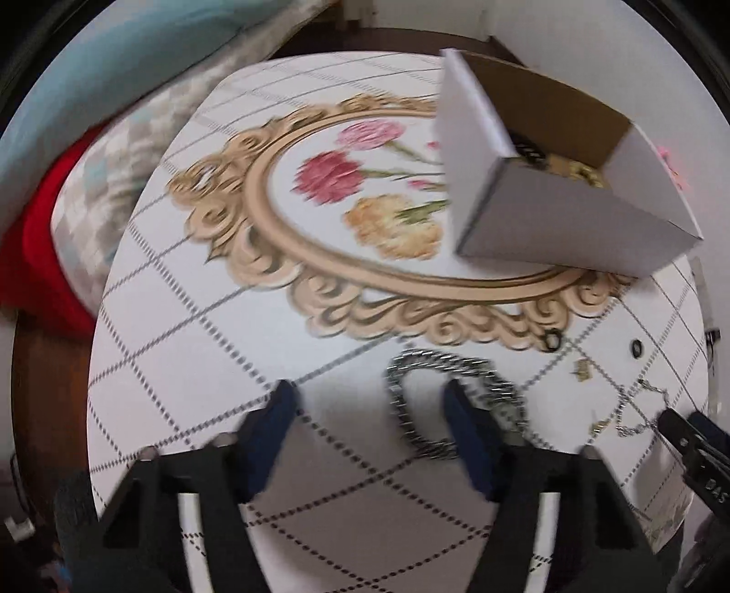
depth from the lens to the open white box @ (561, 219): 0.099 m
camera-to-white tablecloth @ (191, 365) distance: 0.125 m
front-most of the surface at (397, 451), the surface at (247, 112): the surface at (397, 451)
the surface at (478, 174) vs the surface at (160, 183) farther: the surface at (160, 183)
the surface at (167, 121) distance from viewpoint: 0.207 m
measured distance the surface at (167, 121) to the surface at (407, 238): 0.322 m
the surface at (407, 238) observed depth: 0.145 m
